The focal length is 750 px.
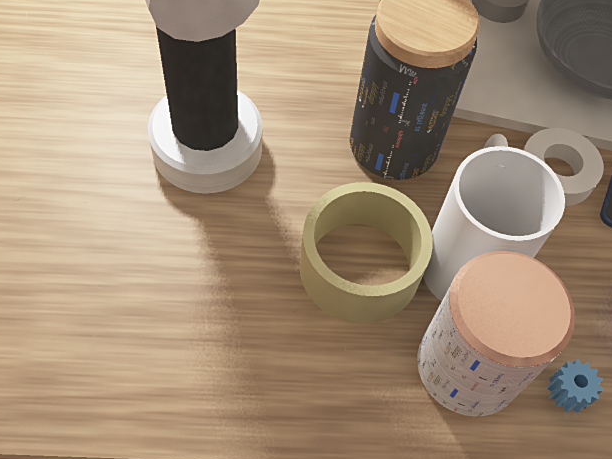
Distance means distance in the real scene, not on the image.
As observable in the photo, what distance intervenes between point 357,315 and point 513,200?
0.452ft

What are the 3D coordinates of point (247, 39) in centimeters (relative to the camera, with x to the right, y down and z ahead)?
(-5.3, -17.1, 67.7)

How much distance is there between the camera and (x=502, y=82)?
2.145 feet

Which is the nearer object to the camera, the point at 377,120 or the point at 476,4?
the point at 377,120

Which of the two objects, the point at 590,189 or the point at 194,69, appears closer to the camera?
the point at 194,69

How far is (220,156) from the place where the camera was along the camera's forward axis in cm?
57.0

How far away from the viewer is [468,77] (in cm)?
65.4

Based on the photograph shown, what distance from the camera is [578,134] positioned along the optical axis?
621 millimetres

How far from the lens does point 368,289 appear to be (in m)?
0.51

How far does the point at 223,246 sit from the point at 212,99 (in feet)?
0.38

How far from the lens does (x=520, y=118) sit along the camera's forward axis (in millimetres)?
635

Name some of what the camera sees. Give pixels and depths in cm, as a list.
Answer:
- jar [412,80]: 50.2 cm
- can [494,332]: 43.0 cm

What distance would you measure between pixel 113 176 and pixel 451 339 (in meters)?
0.30

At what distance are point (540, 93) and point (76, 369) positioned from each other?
1.445ft

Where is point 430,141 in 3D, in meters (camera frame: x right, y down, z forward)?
(0.094, -0.066, 0.566)

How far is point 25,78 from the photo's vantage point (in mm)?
640

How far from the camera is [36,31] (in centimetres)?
66.7

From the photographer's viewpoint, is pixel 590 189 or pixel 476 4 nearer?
pixel 590 189
